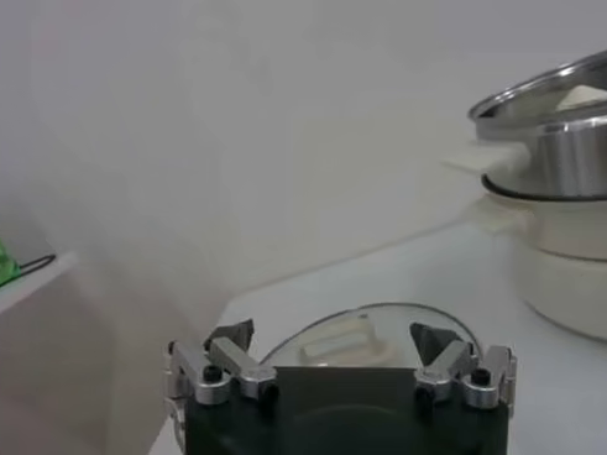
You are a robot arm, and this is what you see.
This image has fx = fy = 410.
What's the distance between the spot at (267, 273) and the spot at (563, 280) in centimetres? About 52.9 centimetres.
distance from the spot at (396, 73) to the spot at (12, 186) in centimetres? About 73.0 centimetres.
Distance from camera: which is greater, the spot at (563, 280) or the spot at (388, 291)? The spot at (388, 291).
